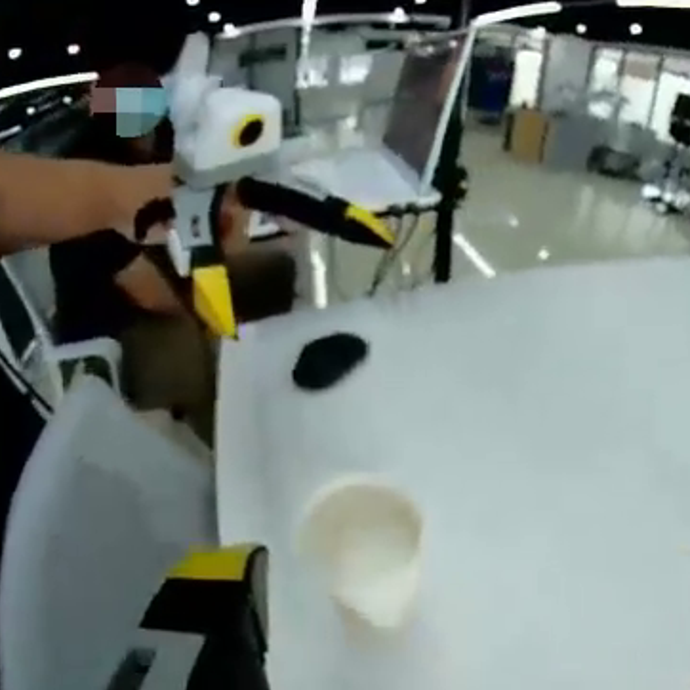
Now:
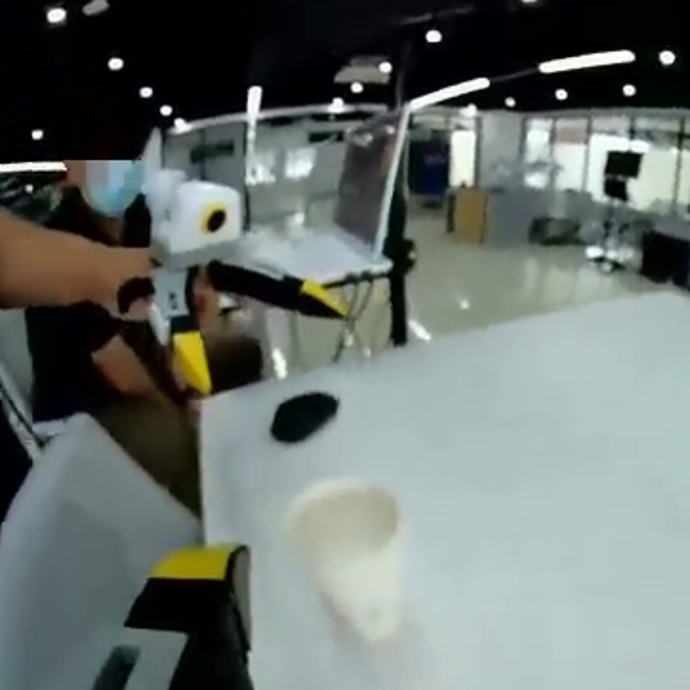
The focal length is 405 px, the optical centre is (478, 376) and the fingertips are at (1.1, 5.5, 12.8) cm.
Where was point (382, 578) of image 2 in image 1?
[398, 581]
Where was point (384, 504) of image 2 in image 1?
[402, 509]
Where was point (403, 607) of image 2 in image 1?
[416, 596]
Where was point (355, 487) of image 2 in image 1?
[373, 485]
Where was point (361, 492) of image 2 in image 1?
[379, 493]
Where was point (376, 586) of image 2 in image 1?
[389, 591]
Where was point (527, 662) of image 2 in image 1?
[529, 662]
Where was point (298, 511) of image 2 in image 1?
[314, 504]
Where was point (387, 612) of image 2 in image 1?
[399, 602]
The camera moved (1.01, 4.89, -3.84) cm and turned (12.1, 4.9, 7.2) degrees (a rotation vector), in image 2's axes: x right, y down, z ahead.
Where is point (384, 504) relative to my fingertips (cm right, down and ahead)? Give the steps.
In image 1: (402, 509)
Lens distortion: small
Without the rotation = (402, 509) rotated by (-12.1, -4.9, -7.2) degrees = (381, 629)
Disparity in y = 629 - 504 = 125 px
Pixels from centre = 629 - 376 = 253 px
Depth = (focal length * move down - pixels from centre * move ahead) / disparity = (405 * 4.89 - 253 * (-3.84)) / 125 = (1980.45 - (-971.52)) / 125 = 2951.97 / 125 = 23.6 cm
Right of the camera ≈ -5.8 cm
Down from the camera ≈ 7.9 cm
From the fingertips = (right, down, depth) - fingertips = (-5.8, 7.9, 23.6) - (1.1, 5.5, 12.8) = (-6.9, 2.4, 10.8) cm
If I closed now, would that point be between the fingertips? no
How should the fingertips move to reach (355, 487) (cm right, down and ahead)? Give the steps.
In image 1: (373, 485)
Lens distortion: small
Without the rotation = (373, 485) rotated by (-12.1, -4.9, -7.2) degrees = (346, 605)
Disparity in y = 605 - 487 = 118 px
Pixels from centre = 605 - 376 = 229 px
Depth = (focal length * move down - pixels from centre * move ahead) / disparity = (405 * 4.89 - 229 * (-3.84)) / 118 = (1980.45 - (-879.36)) / 118 = 2859.81 / 118 = 24.2 cm
Right of the camera ≈ -7.8 cm
Down from the camera ≈ 7.0 cm
From the fingertips = (right, down, depth) - fingertips = (-7.8, 7.0, 24.2) - (1.1, 5.5, 12.8) = (-8.9, 1.5, 11.4) cm
If I closed now, would that point be between the fingertips? no
